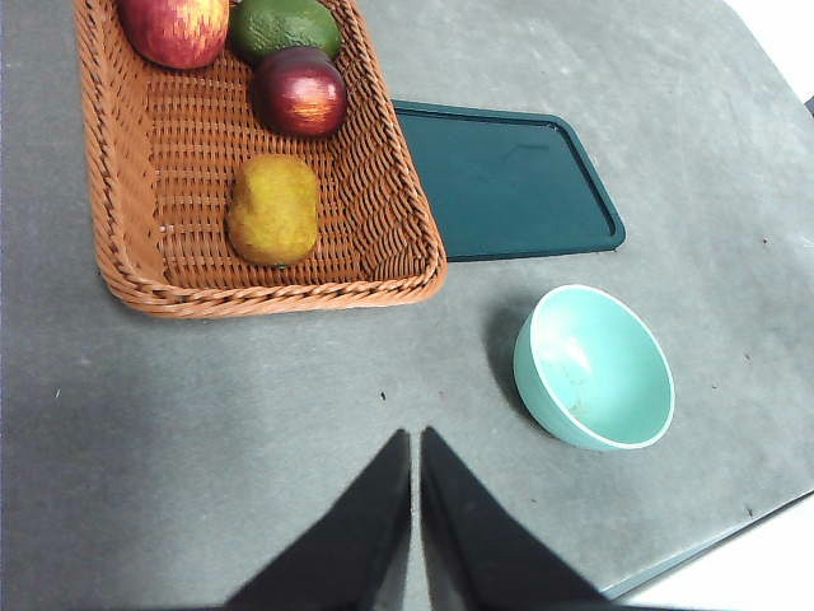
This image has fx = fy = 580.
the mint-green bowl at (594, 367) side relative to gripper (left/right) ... Right.
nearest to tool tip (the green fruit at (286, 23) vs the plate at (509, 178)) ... The green fruit.
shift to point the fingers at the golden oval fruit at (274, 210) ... Left by 8.4 cm, up by 0.5 cm.
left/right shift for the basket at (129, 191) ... Left by 15.9 cm.
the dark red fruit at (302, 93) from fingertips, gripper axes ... Left by 7.8 cm, up by 6.9 cm, forward by 31.1 cm.
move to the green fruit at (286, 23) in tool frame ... Left by 9.4 cm, up by 11.5 cm, forward by 35.4 cm.
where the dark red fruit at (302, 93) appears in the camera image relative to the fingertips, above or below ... Above.
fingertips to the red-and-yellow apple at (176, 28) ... 36.0 cm.
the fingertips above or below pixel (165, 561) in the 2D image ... Above.
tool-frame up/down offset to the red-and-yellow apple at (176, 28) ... Up by 10.8 cm.
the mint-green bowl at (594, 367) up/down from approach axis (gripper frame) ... Down by 13.4 cm.
